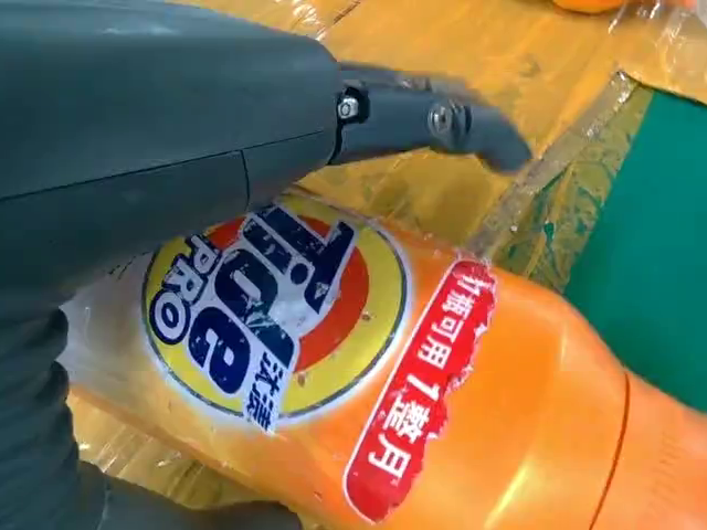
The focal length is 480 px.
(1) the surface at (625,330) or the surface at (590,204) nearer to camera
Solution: surface at (625,330)
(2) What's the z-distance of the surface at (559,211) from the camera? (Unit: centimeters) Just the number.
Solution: 18.7
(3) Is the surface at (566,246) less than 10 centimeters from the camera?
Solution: No.
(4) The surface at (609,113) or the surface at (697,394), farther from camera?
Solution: surface at (609,113)
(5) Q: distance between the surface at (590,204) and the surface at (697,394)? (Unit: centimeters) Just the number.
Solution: 8.1
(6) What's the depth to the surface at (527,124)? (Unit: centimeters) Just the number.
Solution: 21.0
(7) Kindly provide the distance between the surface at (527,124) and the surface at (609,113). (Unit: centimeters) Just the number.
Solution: 3.9
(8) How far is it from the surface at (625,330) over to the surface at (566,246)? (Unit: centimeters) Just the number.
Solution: 3.8
